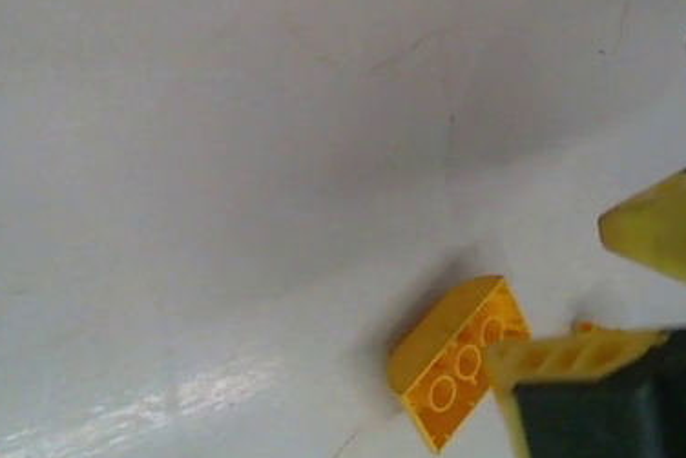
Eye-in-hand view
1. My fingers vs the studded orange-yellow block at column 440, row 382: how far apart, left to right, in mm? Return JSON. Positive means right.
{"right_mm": 38}
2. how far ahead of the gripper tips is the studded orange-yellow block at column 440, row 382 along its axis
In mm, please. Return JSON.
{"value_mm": 132}
